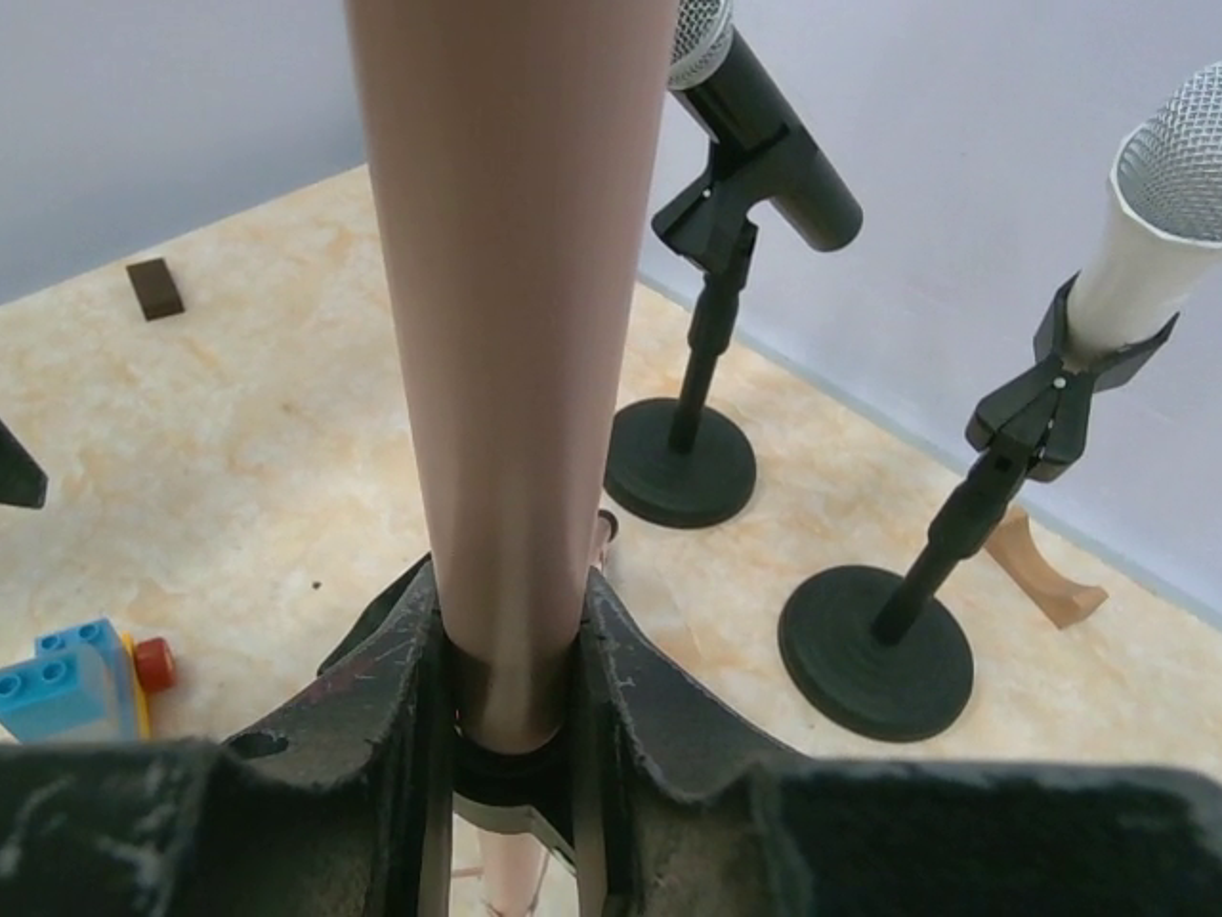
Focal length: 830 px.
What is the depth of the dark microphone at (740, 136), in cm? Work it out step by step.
Actual span ≈ 3.9 cm
Endpoints: (712, 155), (788, 107)
Span in pixels = sqrt((788 - 712)^2 + (155 - 107)^2) = 90 px
Depth = focal length * actual span / span in pixels = 830 * 3.9 / 90 = 36.0 cm
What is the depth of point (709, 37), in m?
0.31
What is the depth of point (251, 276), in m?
0.68
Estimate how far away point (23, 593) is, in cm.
46.8
